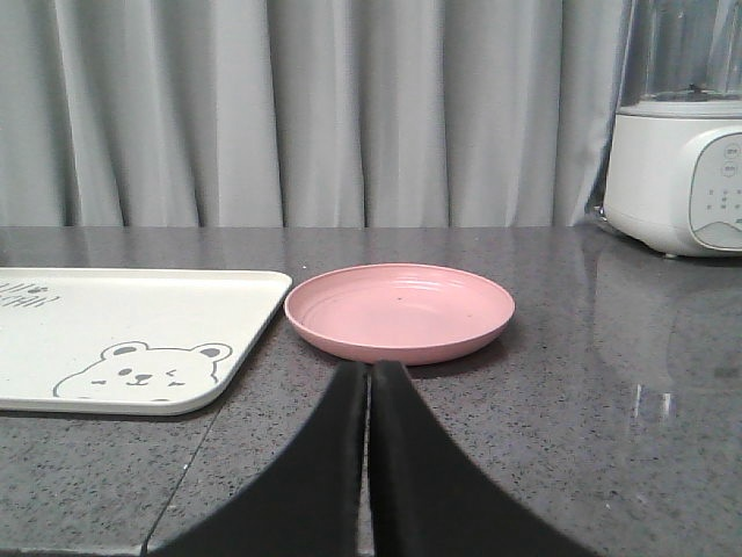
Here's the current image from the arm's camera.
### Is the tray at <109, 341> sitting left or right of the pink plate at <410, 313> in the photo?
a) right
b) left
b

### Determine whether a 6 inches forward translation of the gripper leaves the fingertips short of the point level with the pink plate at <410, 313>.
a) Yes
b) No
a

